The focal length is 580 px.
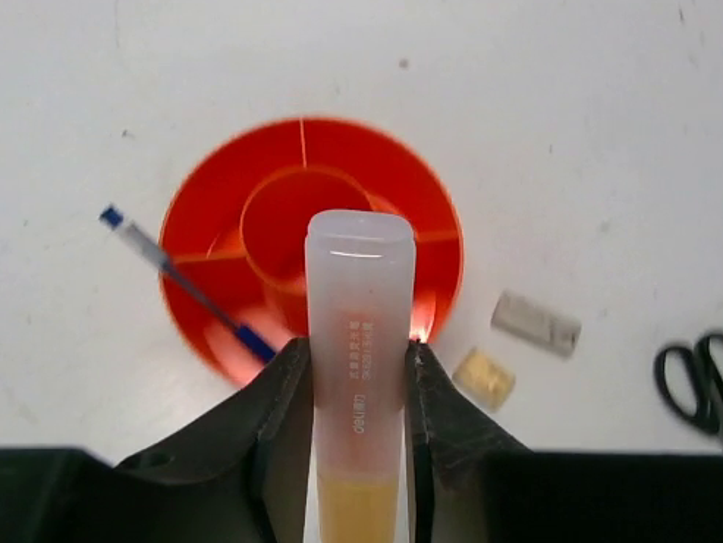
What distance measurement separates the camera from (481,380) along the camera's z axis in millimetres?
343

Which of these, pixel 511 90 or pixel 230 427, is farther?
pixel 511 90

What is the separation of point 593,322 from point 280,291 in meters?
0.218

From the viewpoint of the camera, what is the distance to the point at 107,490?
43 mm

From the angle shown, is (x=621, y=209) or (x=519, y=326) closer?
(x=519, y=326)

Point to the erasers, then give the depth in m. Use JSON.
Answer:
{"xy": [484, 377], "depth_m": 0.343}

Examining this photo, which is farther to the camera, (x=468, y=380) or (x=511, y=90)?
(x=511, y=90)

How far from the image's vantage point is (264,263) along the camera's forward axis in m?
0.283

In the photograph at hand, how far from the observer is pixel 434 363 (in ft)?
0.408

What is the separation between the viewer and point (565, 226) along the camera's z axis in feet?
1.282

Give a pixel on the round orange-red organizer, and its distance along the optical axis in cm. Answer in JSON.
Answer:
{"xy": [437, 212], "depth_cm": 29.6}

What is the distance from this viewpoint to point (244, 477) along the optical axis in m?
0.073

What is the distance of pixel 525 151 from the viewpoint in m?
0.409

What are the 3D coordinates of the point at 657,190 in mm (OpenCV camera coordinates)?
(211, -58, 403)

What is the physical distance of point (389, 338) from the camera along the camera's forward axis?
13.0 cm

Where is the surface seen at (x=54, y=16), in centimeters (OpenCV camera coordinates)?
(-22.6, -18.8, 43.6)

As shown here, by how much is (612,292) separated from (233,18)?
1.110 ft

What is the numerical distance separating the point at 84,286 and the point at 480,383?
254mm

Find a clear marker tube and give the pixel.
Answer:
(360, 286)

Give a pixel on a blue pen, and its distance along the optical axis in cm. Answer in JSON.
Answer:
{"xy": [148, 245], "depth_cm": 26.1}

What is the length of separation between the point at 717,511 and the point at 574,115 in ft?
1.421
